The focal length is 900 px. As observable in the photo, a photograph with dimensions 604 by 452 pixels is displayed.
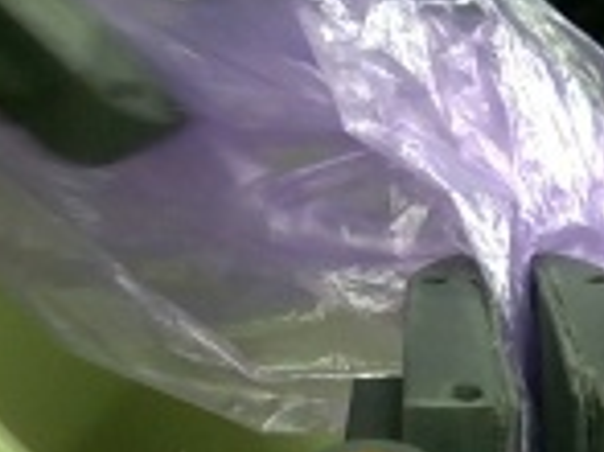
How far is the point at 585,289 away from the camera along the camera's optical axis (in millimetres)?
94

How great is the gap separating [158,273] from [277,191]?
0.071 feet

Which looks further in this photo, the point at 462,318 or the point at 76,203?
the point at 76,203

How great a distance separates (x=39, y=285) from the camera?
14.8cm

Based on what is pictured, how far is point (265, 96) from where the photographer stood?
0.435 feet

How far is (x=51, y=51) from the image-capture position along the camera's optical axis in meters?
0.102

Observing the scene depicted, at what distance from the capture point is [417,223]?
121mm

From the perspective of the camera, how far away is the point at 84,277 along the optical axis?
14.0 centimetres

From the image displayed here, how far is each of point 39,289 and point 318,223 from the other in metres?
0.049

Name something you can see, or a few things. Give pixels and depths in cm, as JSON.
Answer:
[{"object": "bag", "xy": [384, 154], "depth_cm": 12.5}]

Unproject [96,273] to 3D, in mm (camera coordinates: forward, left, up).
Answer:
(139, 30, -7)

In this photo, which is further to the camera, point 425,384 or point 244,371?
point 244,371

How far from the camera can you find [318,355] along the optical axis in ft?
0.422

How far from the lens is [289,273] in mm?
129

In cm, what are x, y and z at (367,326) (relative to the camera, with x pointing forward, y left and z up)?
(12.4, -0.9, -1.4)

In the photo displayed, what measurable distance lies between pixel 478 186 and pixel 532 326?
0.028 m

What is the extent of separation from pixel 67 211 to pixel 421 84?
0.185ft
